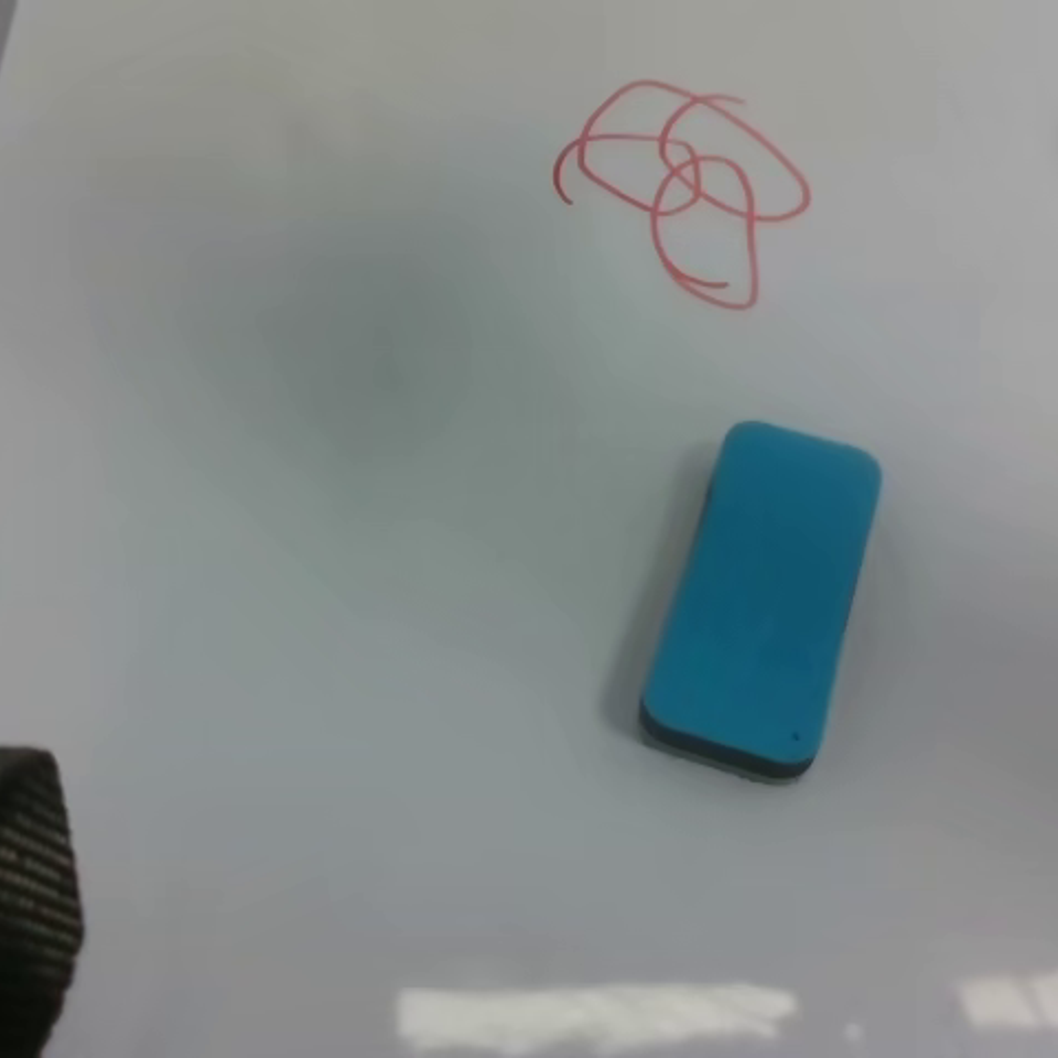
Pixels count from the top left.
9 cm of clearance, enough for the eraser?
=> yep
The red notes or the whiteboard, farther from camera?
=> the red notes
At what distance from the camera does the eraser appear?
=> roughly 39.9 cm
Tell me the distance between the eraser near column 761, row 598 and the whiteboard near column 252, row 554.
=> roughly 15.5 cm
